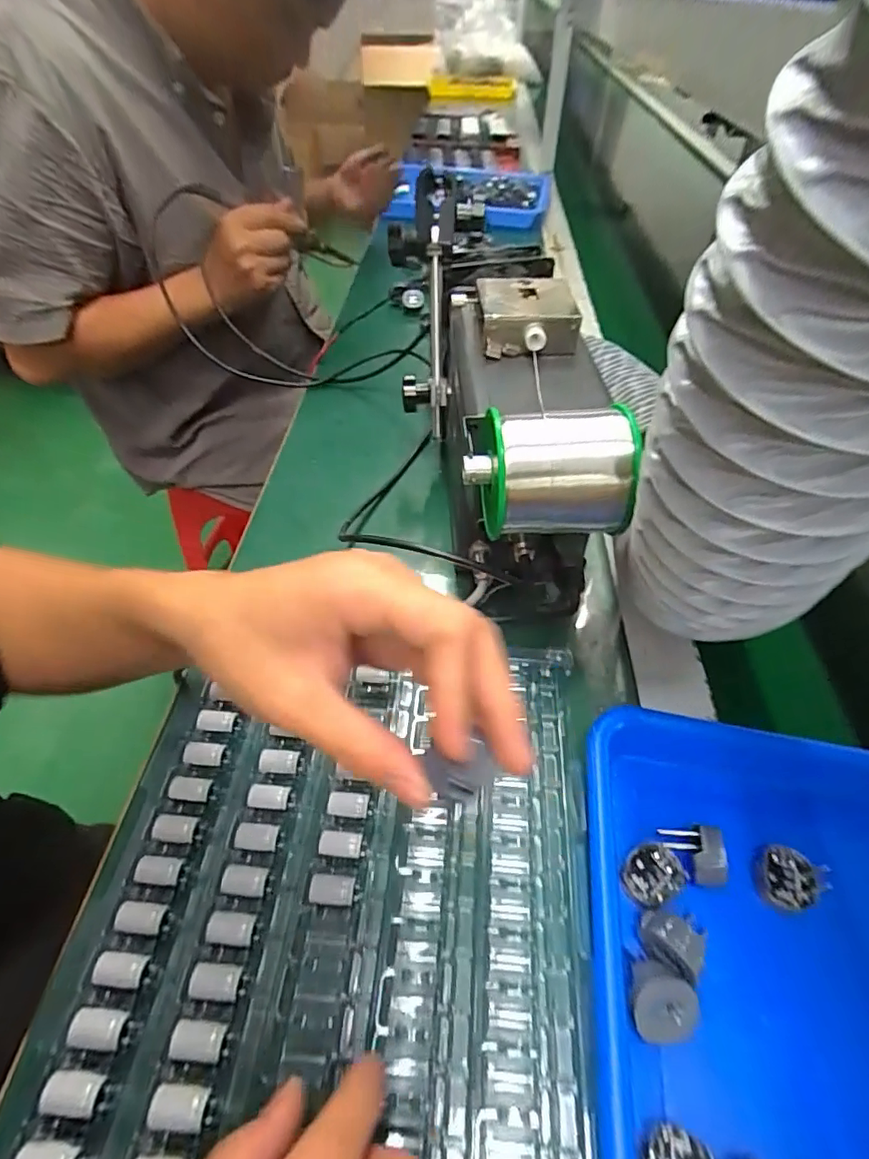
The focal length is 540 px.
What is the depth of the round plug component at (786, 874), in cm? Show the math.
Endpoints: (755, 858), (819, 899)
True size ~ 3.7 cm
Size in pixels = sqrt((819 - 755)**2 + (899 - 858)**2) = 76 px
Depth = focal length * true size / size in pixels = 540 * 3.7 / 76 = 26.3 cm
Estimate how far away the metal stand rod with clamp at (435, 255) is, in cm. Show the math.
Endpoints: (448, 186), (433, 438)
True size ~ 20.0 cm
Size in pixels = sqrt((448 - 433)**2 + (438 - 186)**2) = 252 px
Depth = focal length * true size / size in pixels = 540 * 20.0 / 252 = 42.9 cm
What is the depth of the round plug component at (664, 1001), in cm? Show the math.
Endpoints: (657, 960), (657, 1045)
True size ~ 3.6 cm
Size in pixels = 1045 - 960 = 85 px
Depth = focal length * true size / size in pixels = 540 * 3.6 / 85 = 22.9 cm
